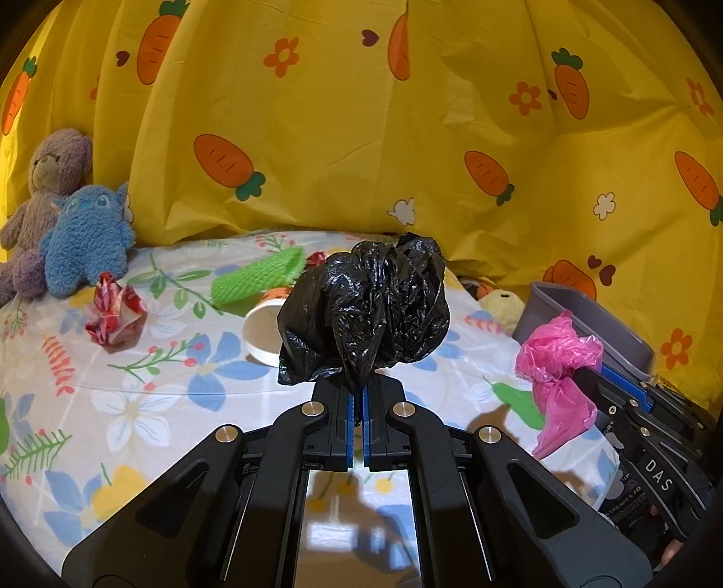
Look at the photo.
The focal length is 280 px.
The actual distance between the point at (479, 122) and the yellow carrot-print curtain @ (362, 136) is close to 29.9 cm.
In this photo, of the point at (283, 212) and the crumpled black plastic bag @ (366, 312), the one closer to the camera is the crumpled black plastic bag @ (366, 312).
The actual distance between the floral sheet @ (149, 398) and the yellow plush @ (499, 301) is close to 57.6 cm.
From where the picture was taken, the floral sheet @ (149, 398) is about 18.2 cm away.
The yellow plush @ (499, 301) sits 50.0 cm from the camera.
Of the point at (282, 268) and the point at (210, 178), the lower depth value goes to the point at (282, 268).
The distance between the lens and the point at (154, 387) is 19.3 cm.
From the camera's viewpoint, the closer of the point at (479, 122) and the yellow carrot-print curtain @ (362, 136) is the yellow carrot-print curtain @ (362, 136).
